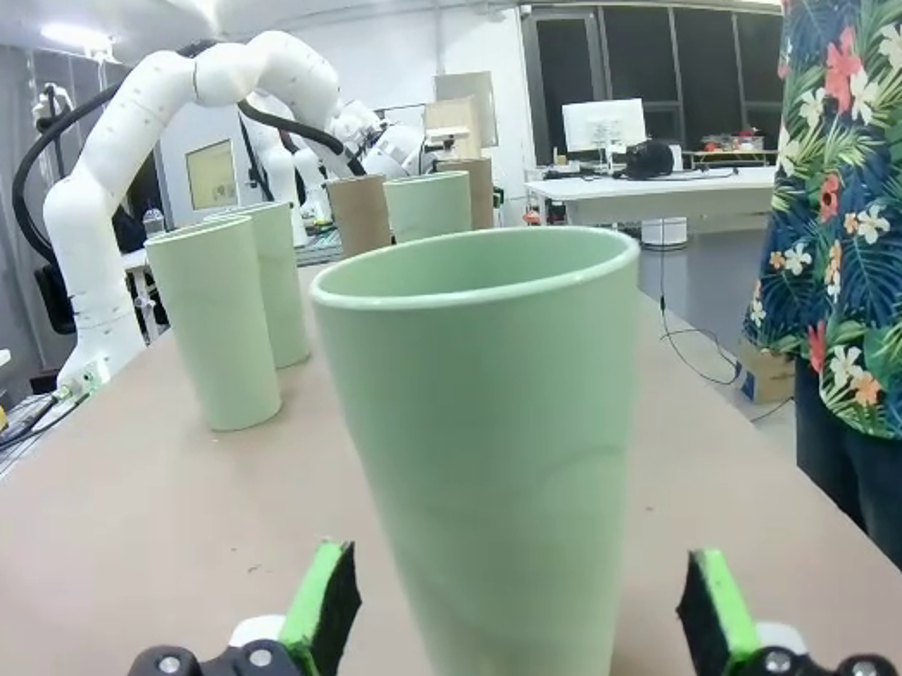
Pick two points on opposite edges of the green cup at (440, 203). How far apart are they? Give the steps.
True size ≈ 8.2 cm
Opposite edges: (388, 213), (470, 199)
Apparent size = √((470 - 388)² + (213 - 199)²) = 83 px
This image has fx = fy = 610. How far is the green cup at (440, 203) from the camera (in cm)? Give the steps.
Depth = focal length · true size / apparent size = 610 · 8.2 / 83 = 60.3 cm
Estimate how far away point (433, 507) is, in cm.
15.1
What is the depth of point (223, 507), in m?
0.365
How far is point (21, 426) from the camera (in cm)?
87.6
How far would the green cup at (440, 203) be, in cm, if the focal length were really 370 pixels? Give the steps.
Depth = focal length · true size / apparent size = 370 · 8.2 / 83 = 36.6 cm
